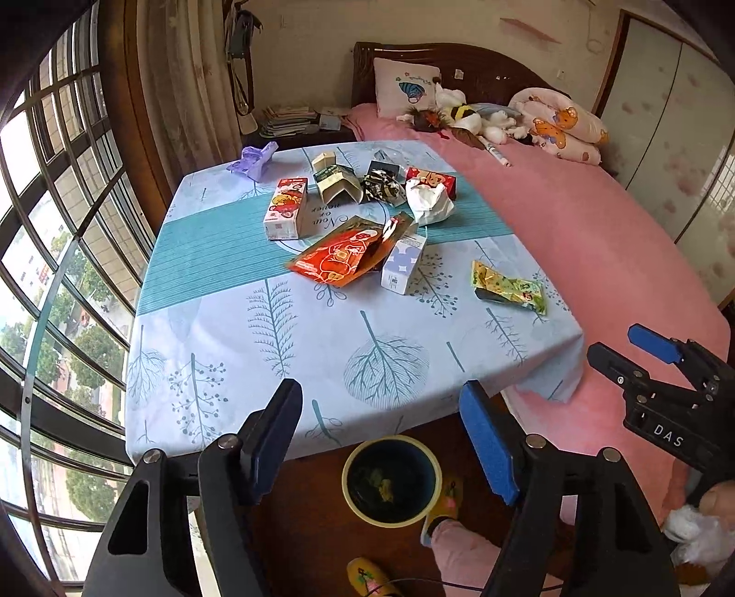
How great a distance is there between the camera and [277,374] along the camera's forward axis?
0.29 metres

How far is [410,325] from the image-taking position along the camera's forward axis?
1.122 ft

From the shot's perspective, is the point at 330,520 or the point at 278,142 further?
the point at 278,142

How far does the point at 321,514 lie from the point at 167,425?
0.69 meters

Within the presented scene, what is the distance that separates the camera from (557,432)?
0.48 m

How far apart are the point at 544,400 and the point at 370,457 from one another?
476mm

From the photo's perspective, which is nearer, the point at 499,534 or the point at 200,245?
the point at 200,245

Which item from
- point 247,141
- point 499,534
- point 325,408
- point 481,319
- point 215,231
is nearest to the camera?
point 325,408

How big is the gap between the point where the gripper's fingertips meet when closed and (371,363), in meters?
0.18

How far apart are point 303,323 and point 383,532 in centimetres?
76.7

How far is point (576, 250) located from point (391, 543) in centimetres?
108.5

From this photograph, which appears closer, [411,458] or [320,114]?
[411,458]

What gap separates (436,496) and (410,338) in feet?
1.58

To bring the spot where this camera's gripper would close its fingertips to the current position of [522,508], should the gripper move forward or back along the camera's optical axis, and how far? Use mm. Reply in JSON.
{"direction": "back", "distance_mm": 80}

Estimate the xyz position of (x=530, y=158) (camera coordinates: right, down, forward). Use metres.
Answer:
(0.758, -0.784, 1.114)

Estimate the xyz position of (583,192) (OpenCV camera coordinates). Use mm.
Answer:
(990, -590, 1011)

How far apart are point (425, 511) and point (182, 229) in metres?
0.80

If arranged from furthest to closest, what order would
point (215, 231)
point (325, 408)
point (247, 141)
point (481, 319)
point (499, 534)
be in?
point (247, 141) → point (499, 534) → point (215, 231) → point (481, 319) → point (325, 408)

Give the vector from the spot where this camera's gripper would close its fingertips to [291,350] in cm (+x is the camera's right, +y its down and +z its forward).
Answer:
(-10.1, 0.7, 18.0)

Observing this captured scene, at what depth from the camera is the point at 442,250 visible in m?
0.42

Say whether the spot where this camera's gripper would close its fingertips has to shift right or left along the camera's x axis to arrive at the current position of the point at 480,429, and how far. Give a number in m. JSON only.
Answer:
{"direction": "right", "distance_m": 0.037}

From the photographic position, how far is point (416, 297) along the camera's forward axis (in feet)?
1.20

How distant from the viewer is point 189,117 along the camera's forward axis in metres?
0.63

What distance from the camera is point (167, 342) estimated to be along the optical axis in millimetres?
295

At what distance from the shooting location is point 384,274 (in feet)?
1.15

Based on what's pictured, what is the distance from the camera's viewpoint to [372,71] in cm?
107.9

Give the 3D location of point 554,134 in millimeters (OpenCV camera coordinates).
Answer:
(1063, -1095, 1211)
